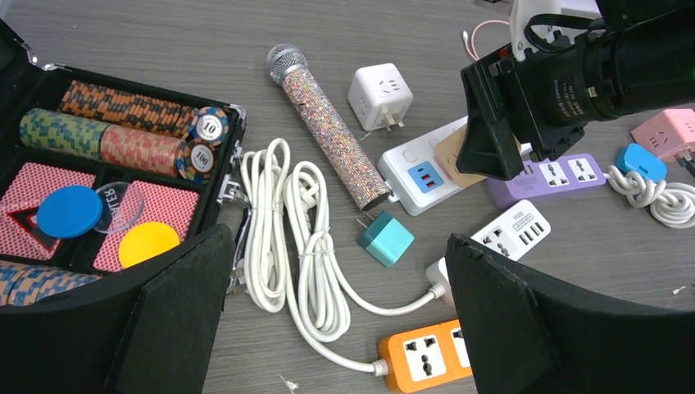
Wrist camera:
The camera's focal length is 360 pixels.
The side offset from the fingertips to the glitter microphone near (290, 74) works out to 6.3 cm to the left.
To center on the teal adapter near (387, 238), the arm must translate right.
